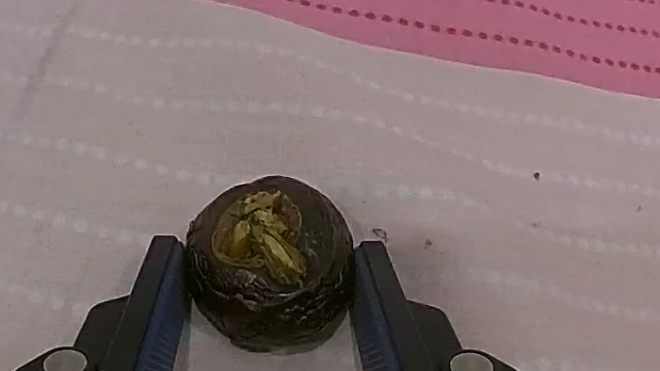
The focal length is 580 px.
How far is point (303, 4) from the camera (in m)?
0.187
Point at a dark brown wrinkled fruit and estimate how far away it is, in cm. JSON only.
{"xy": [270, 247], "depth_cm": 10.9}
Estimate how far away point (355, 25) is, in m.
0.180
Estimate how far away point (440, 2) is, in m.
0.188
